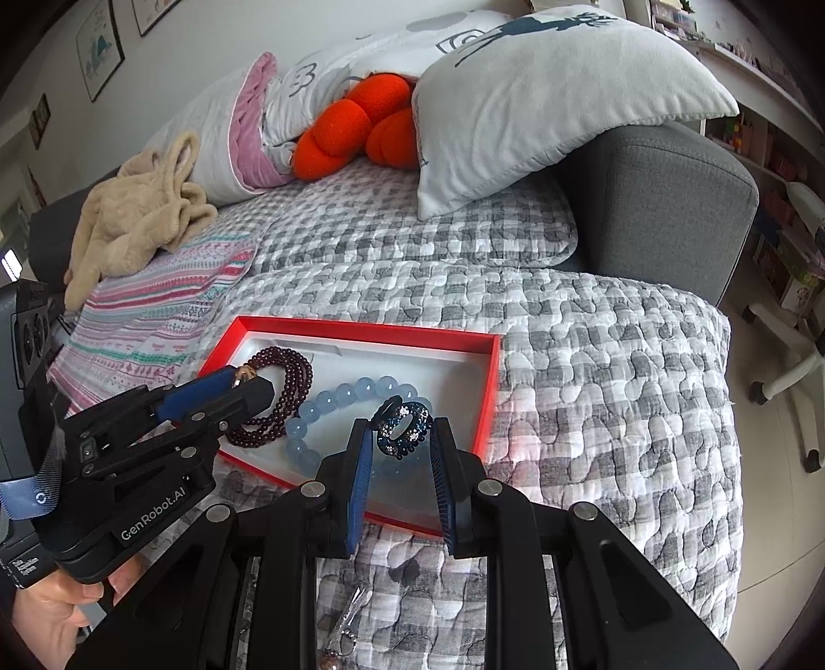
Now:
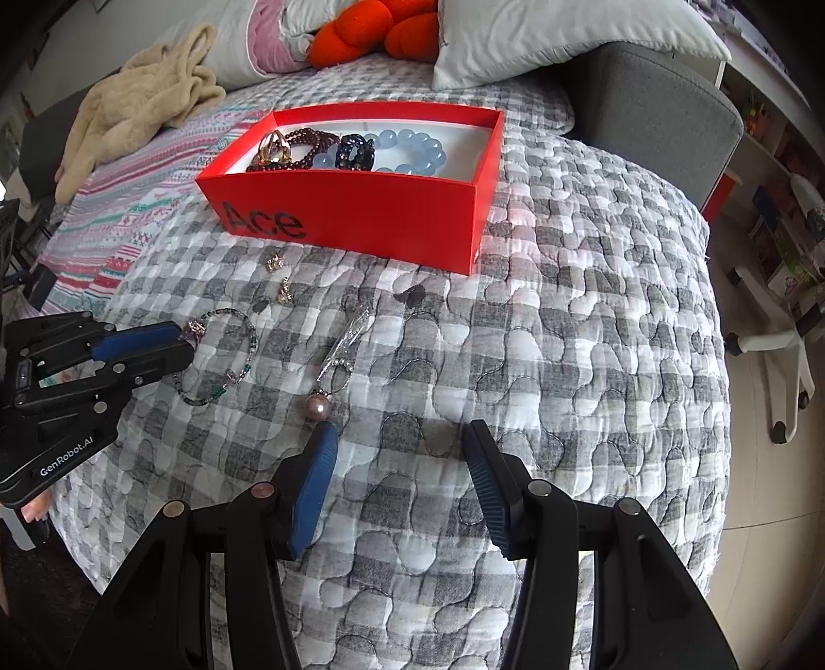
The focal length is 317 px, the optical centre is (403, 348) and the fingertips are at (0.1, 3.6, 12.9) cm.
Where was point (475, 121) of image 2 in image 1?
[467, 347]
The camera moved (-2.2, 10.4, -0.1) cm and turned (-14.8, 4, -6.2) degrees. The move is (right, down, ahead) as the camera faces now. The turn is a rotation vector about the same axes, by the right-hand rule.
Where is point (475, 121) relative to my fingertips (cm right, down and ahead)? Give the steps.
In image 1: (467, 347)
Lens distortion: too large to triangulate
Depth ≈ 15.7 cm
Right of the camera ≈ 4.5 cm
Down from the camera ≈ -14.1 cm
Offset = (right, down, depth) - fingertips = (4.5, -14.1, 15.7) - (0.1, 3.6, 12.9) = (4.4, -17.7, 2.8) cm
Would closing now pinch that exact spot? no
